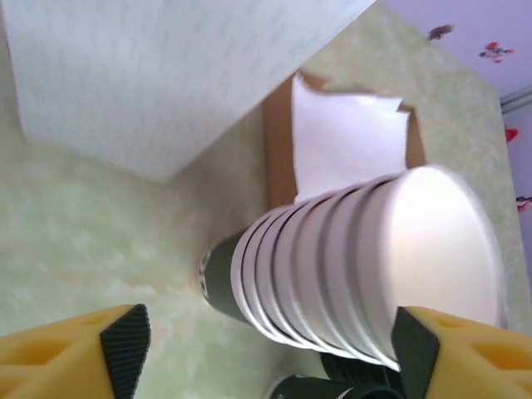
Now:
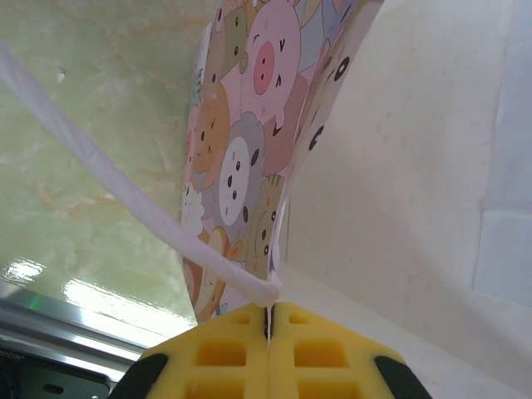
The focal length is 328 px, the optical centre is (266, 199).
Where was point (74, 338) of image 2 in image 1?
out of view
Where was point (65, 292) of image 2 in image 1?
out of view
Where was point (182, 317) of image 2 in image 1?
out of view
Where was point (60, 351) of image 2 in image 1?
out of view
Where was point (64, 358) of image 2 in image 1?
out of view
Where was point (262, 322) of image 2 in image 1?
on the gripper
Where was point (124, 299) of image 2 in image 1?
out of view
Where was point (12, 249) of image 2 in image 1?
out of view
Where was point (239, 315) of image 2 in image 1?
on the gripper
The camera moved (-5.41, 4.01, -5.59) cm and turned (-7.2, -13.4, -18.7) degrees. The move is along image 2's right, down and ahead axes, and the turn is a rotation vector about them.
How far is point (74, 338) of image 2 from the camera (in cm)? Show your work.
Match in image 1: out of view, so can't triangulate
Estimated depth ≈ 28.9 cm
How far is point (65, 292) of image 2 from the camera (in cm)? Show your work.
Match in image 1: out of view, so can't triangulate
Estimated depth ≈ 28.5 cm
